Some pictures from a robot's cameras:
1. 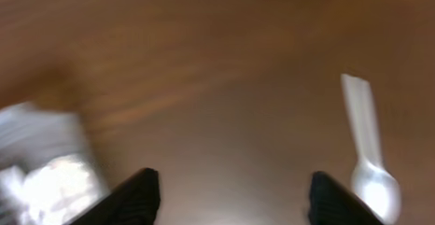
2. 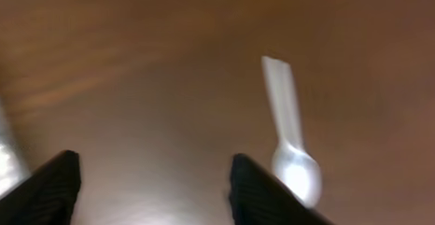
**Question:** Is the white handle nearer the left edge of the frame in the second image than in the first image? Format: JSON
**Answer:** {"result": "yes"}

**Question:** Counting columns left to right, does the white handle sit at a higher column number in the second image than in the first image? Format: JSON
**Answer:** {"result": "no"}

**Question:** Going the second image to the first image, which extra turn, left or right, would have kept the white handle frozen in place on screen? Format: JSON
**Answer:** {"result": "right"}

